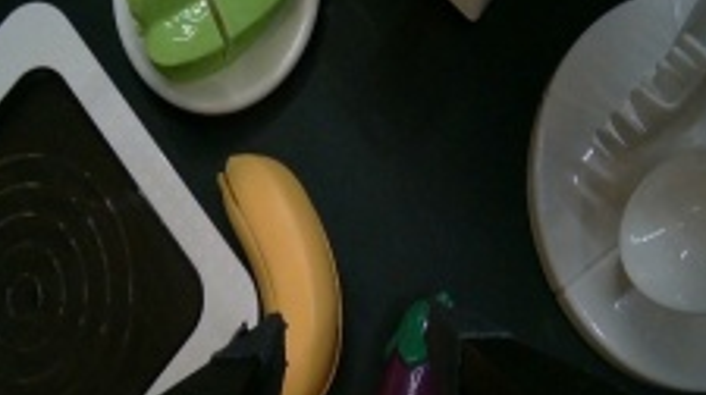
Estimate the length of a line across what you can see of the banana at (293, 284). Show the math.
Actual span ≈ 3.4 cm
Edges: (257, 293), (337, 274)
Span in pixels = √((337 − 257)² + (293 − 274)²) = 82 px
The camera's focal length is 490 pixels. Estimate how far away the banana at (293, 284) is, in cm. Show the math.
Distance = focal length × actual span / span in pixels = 490 × 3.4 / 82 = 20.3 cm
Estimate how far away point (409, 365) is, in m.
0.199
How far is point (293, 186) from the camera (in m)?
0.209
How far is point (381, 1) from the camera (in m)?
0.247
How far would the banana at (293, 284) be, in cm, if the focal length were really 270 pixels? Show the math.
Distance = focal length × actual span / span in pixels = 270 × 3.4 / 82 = 11.2 cm
